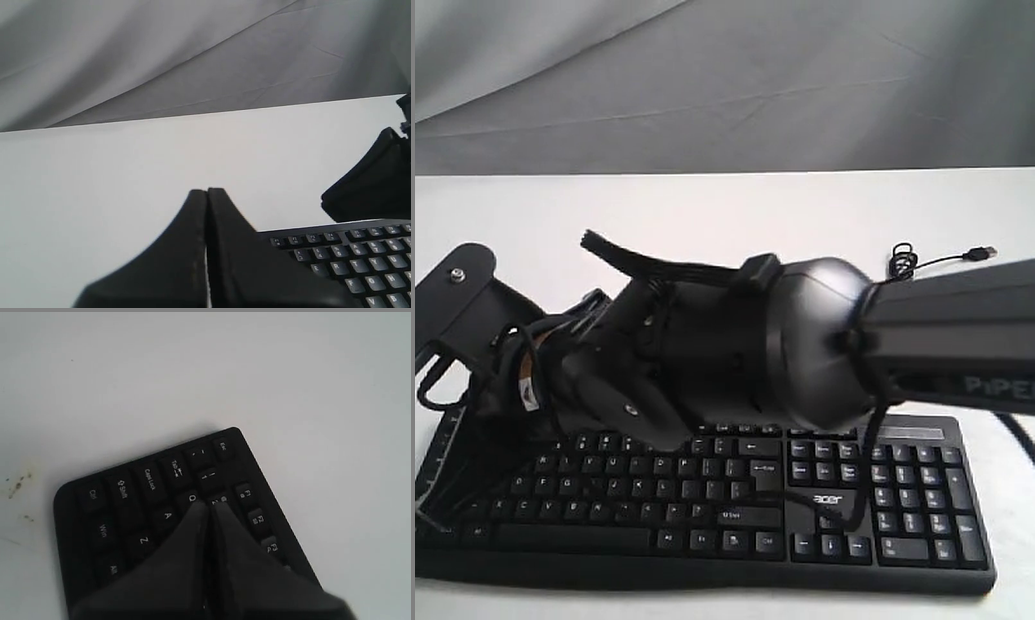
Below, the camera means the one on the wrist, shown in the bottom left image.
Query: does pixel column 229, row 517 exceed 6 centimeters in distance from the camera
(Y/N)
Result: Y
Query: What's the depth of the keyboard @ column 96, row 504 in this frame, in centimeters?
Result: ~20.4 centimeters
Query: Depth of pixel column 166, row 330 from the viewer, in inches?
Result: ~11.9 inches
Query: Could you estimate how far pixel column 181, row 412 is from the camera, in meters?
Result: ~0.265 meters
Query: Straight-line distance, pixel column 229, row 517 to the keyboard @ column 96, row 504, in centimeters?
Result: ~12.9 centimeters
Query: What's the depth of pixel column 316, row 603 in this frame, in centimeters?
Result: ~5.4 centimeters
